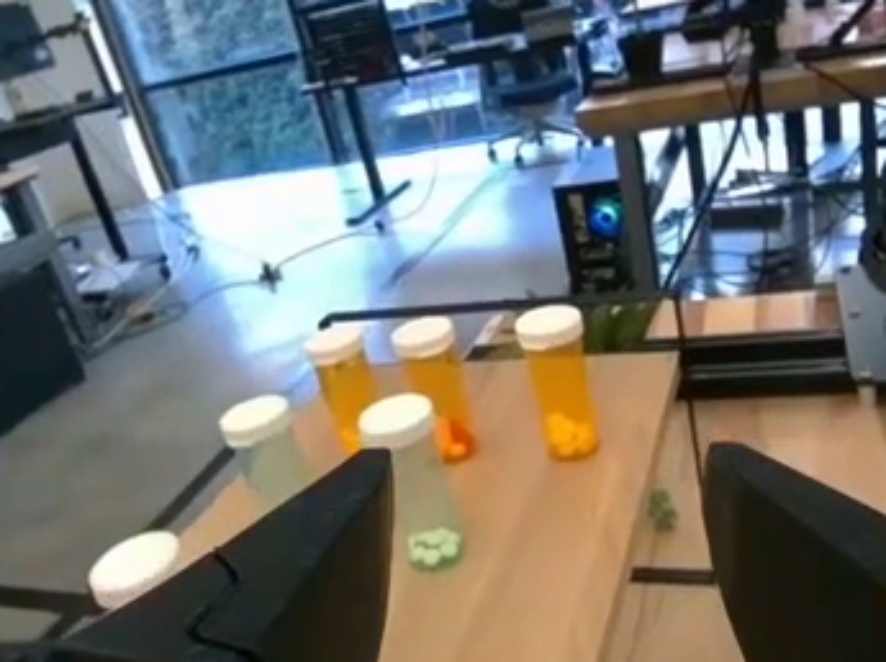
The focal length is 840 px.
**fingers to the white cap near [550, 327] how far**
8.7 in.

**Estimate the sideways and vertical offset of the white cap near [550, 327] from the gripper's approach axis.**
0.8 in right and 2.1 in down.

